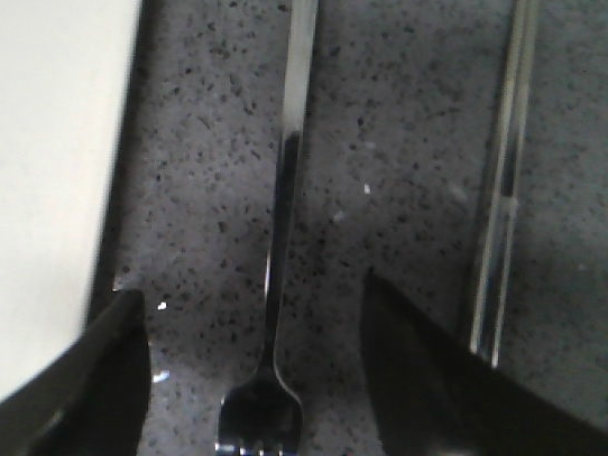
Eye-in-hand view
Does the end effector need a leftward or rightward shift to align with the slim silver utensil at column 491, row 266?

right

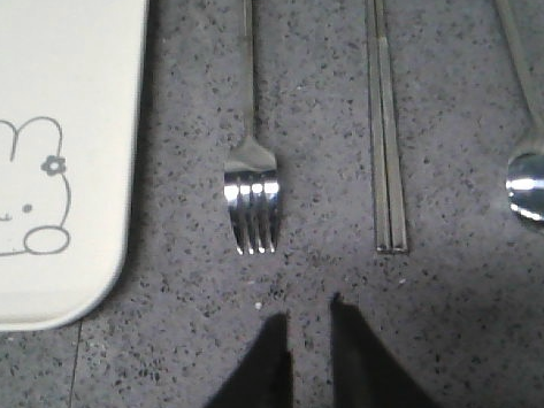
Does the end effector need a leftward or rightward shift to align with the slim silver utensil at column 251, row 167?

left

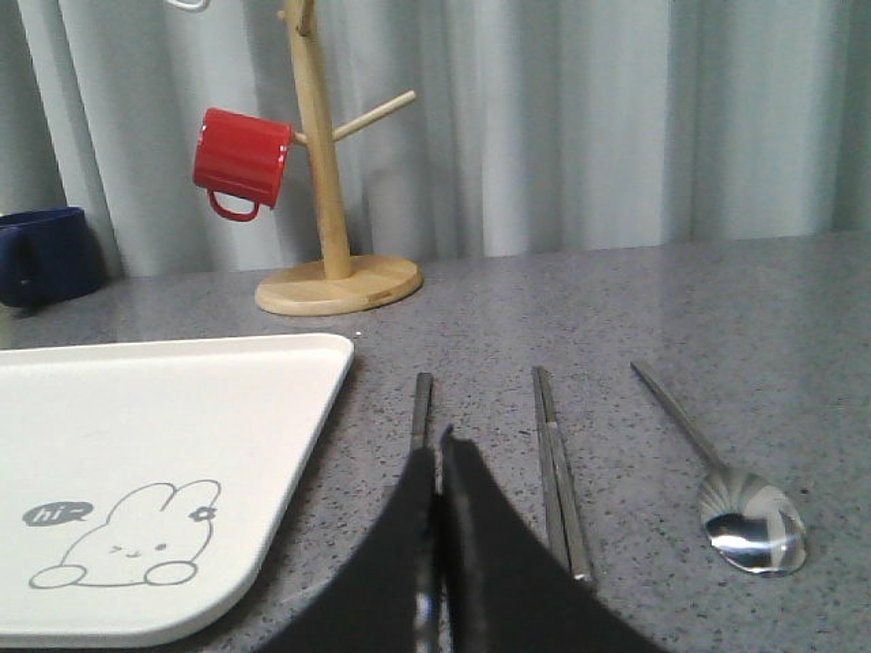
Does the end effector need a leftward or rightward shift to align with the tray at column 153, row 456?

left

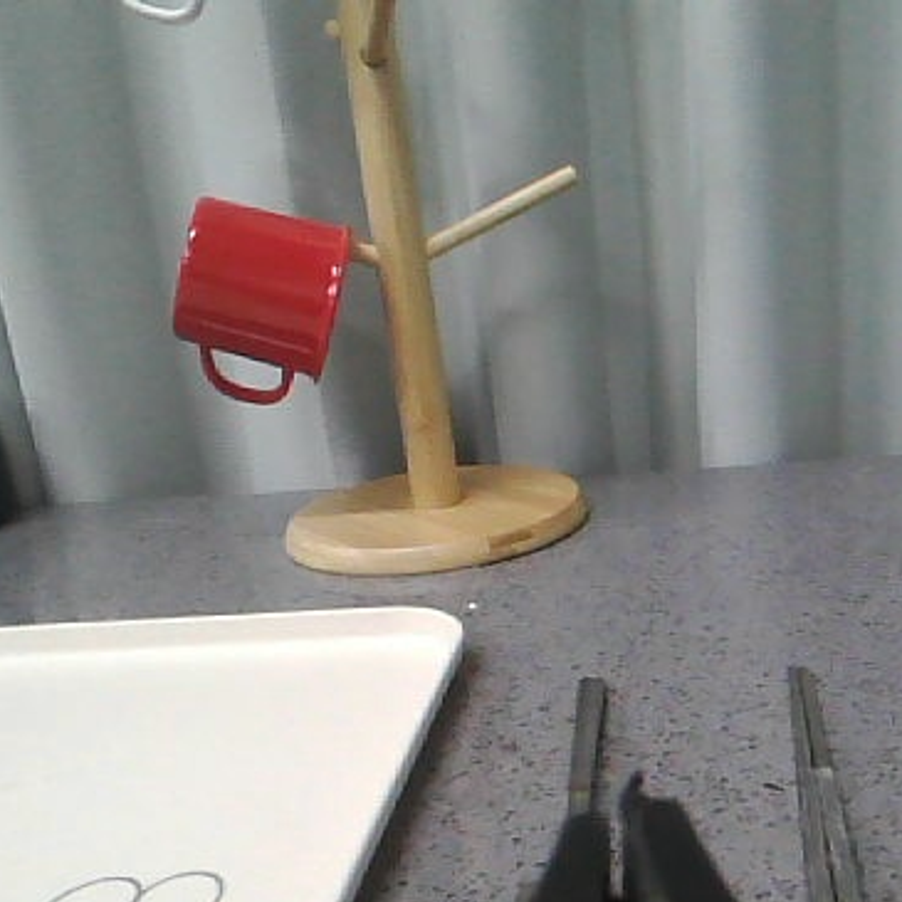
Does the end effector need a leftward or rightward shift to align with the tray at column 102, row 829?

left

